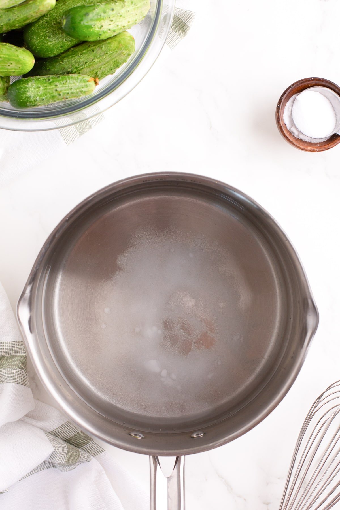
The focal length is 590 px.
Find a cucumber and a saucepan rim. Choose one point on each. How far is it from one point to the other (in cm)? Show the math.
Cucumber: pixel (89, 58), depth ≈ 42.9 cm
Saucepan rim: pixel (51, 378), depth ≈ 42.7 cm
Gap in the image plane ≈ 23.4 cm
Depth gap = 42.9 - 42.7 = 0.2 cm
Distance = sqrt(gap in the image plane^2 + depth gap^2) = sqrt(23.4^2 + 0.2^2) = 23.4 cm
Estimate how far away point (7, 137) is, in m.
0.475
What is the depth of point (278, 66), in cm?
48.6
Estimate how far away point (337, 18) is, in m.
0.489
